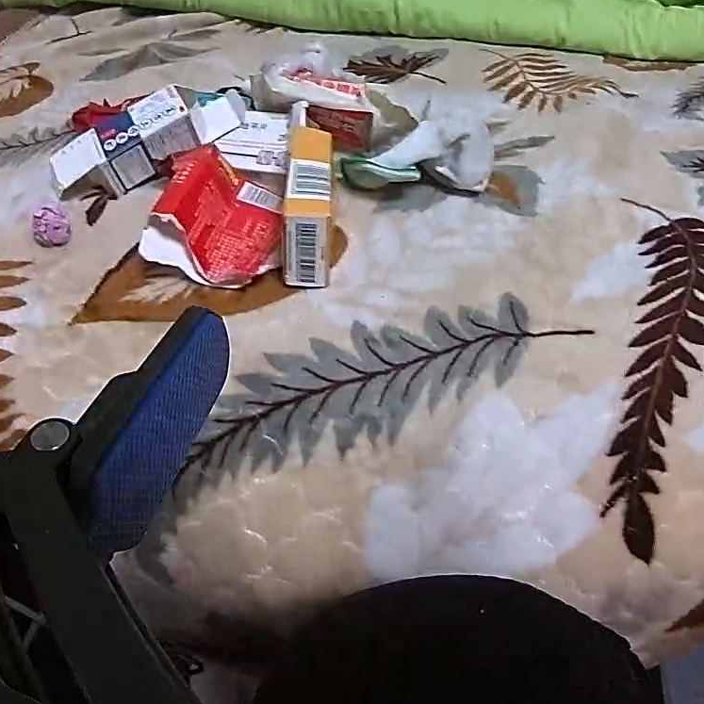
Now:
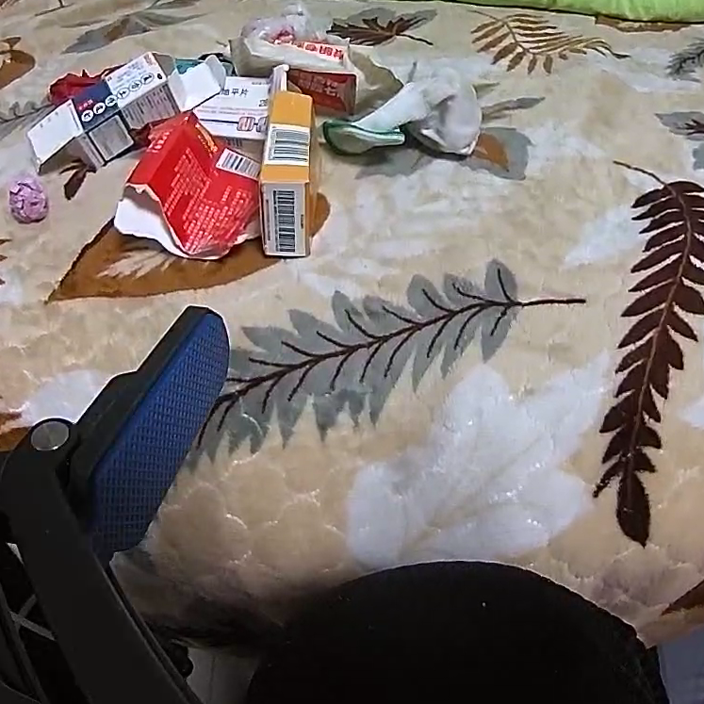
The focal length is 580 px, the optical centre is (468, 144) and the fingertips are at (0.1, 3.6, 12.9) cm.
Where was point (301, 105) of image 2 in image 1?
[320, 141]
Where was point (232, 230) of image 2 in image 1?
[253, 260]
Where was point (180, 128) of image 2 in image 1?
[204, 160]
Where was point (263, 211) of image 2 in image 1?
[284, 243]
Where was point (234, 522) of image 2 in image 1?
[253, 538]
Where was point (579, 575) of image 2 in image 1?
[585, 591]
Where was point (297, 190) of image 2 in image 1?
[319, 223]
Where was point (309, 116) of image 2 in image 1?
[328, 152]
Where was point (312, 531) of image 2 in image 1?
[330, 547]
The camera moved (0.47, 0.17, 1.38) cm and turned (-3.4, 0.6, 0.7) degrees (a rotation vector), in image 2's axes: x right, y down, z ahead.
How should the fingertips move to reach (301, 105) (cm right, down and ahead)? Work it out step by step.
Match in image 1: (320, 141)
Lens distortion: too large to triangulate
Depth ~ 33.6 cm
Right of the camera ~ -10.0 cm
Down from the camera ~ -2.4 cm
Offset = (right, down, depth) - fingertips = (-10.0, -2.4, 33.6) - (0.1, 3.6, 12.9) = (-10.1, -6.0, 20.7) cm
Would closing now pinch that exact spot? no
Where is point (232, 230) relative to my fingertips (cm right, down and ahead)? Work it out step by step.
Match in image 1: (253, 260)
Lens distortion: too large to triangulate
Depth ~ 28.6 cm
Right of the camera ~ -12.5 cm
Down from the camera ~ 4.5 cm
Offset = (right, down, depth) - fingertips = (-12.5, 4.5, 28.6) - (0.1, 3.6, 12.9) = (-12.6, 0.9, 15.7) cm
Would closing now pinch that exact spot? no
